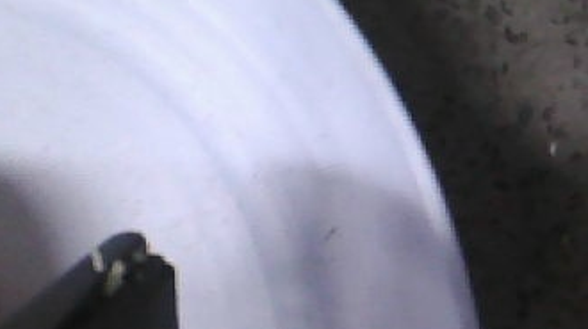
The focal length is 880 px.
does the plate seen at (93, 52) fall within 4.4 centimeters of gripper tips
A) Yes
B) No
B) No
